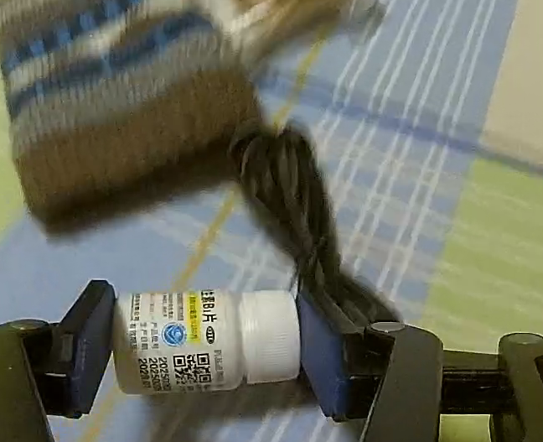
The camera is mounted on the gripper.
the knitted pouch at 116,89 to the small white bottle at 208,342 depth separation - 8 centimeters
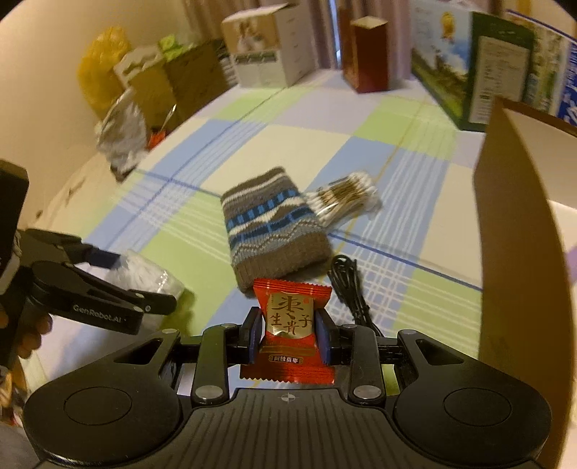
pixel 348,135 to the red snack packet at 292,324 depth separation - 23 centimeters
